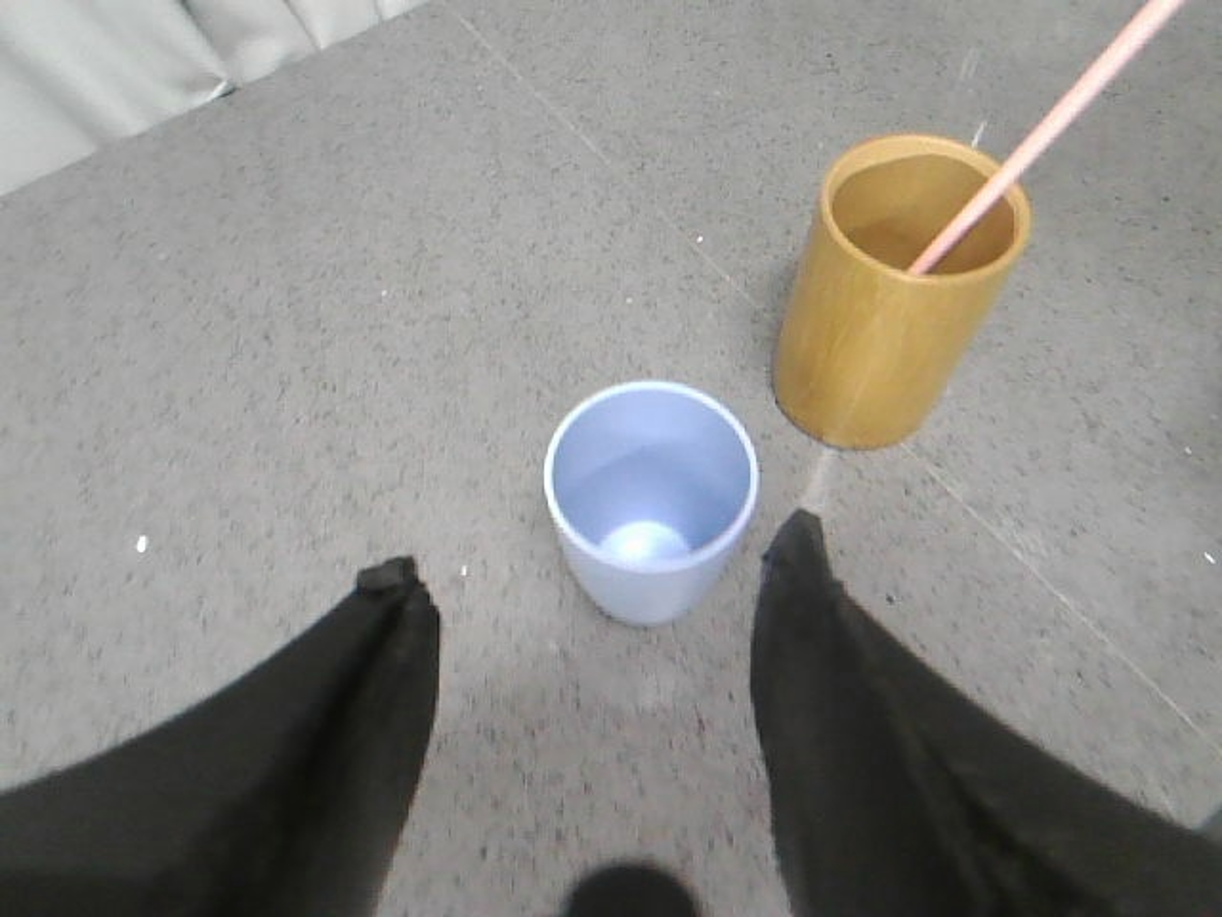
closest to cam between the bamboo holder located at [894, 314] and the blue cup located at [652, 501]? the bamboo holder
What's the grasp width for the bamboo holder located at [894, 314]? 8 centimeters
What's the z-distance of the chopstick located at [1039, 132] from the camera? 33 centimeters
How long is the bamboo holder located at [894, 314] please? 15 centimeters
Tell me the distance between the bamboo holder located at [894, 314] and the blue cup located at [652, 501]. 13 centimeters
